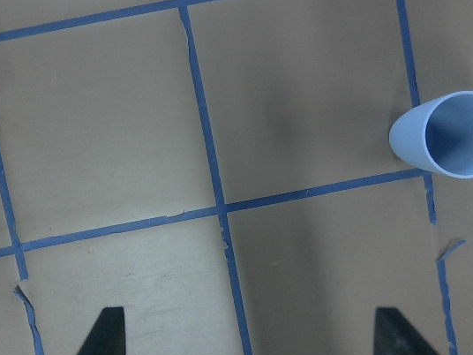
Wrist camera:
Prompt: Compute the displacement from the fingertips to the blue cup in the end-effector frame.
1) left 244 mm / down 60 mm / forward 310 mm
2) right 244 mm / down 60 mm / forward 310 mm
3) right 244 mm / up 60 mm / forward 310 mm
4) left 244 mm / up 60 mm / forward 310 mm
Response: 3

